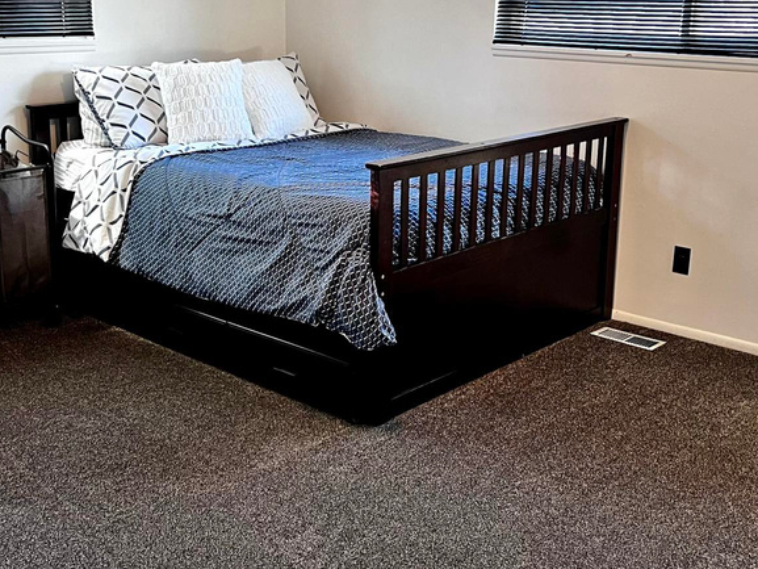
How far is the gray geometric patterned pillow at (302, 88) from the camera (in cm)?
474.2
